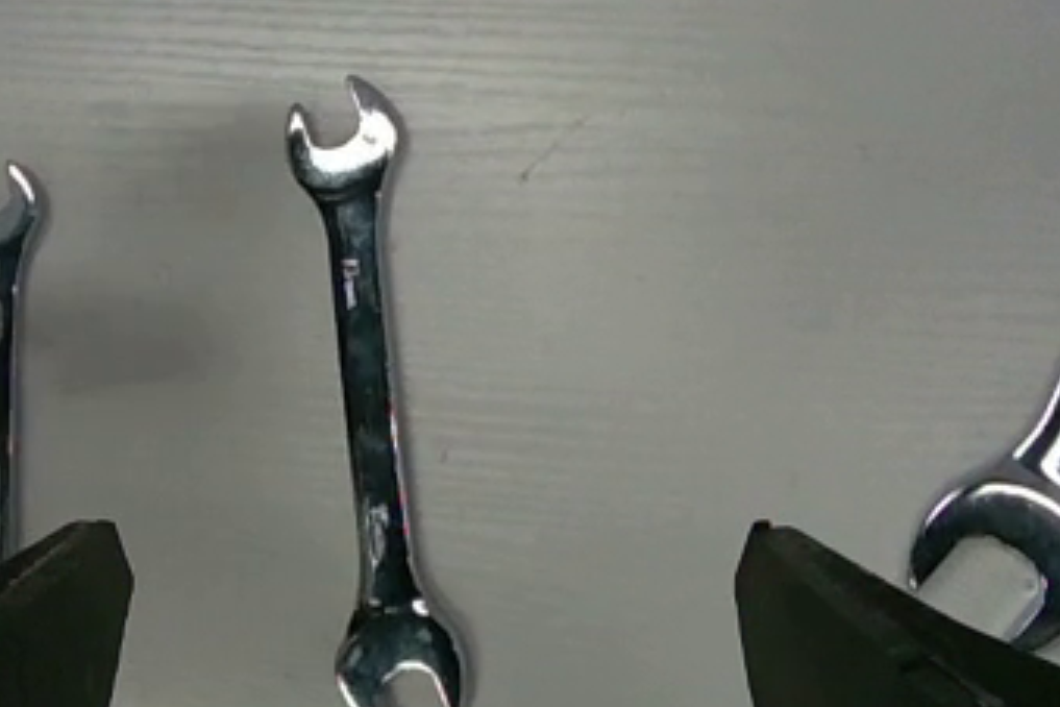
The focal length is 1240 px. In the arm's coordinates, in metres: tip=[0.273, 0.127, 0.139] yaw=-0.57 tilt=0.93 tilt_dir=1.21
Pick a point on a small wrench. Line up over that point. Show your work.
Small wrench: pixel (1, 236)
Going straight down, the gripper lands at: (598, 499)
Gap right in the image ≈ -0.159 m
Gap up in the image ≈ 0.068 m
Image right, in the arm's axes = (cos(yaw), sin(yaw)) = (cos(-0.57), sin(-0.57)) = (0.842, -0.540)
Image up, in the arm's axes = (-sin(yaw), cos(yaw)) = (0.540, 0.842)
Move = gap right × image right + gap up × image up = -0.159 × (0.842, -0.540) + 0.068 × (0.540, 0.842) = (-0.097, 0.143) m
New position = tip + move = (0.273, 0.127) + (-0.097, 0.143) = (0.176, 0.270) m
Distance to move = √((-0.097)² + 0.143²) = 0.173 m
Lined up to begin with (within 0.02 m)? 0.173 ≥ 0.02, so no
